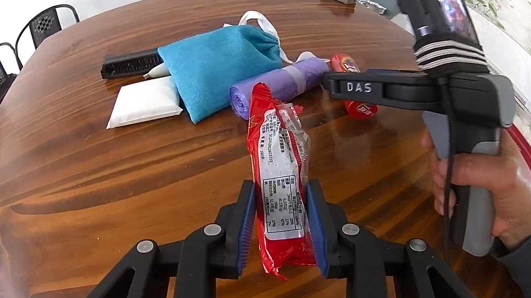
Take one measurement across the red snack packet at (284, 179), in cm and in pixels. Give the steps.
True size ≈ 2.7 cm
Edges: (254, 181), (306, 179)
Apparent size = √((306 - 254)² + (181 - 179)²) = 52 px
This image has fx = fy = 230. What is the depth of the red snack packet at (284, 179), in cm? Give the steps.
Distance = focal length · true size / apparent size = 230 · 2.7 / 52 = 11.9 cm
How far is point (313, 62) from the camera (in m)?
0.239
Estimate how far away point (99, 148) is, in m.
0.169
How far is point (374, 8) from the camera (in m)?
1.145
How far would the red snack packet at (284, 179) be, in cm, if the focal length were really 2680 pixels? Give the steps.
Distance = focal length · true size / apparent size = 2680 · 2.7 / 52 = 139.2 cm
